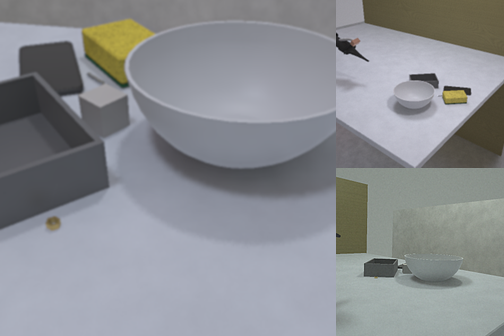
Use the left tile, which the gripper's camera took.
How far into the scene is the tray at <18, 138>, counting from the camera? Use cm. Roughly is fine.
Approx. 41 cm

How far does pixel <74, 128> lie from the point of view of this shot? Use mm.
Approx. 369 mm

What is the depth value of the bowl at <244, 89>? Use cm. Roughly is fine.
Approx. 45 cm

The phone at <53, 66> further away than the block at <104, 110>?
Yes

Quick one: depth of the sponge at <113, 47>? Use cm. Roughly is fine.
Approx. 50 cm

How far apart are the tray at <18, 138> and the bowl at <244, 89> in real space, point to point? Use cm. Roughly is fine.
Approx. 23 cm

